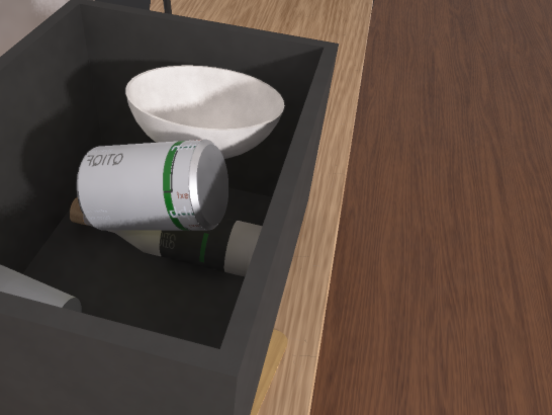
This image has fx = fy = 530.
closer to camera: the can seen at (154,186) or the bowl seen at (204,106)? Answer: The can
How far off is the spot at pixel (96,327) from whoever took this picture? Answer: About 11.4 inches
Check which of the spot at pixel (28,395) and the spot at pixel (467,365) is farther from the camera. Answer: The spot at pixel (467,365)
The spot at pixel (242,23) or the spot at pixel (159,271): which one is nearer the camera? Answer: The spot at pixel (159,271)
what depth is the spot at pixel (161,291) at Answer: About 22.8 inches
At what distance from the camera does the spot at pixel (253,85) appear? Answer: About 22.2 inches
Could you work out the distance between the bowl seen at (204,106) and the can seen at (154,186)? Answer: About 7.5 inches
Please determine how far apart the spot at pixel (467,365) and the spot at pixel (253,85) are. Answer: About 45.8 inches
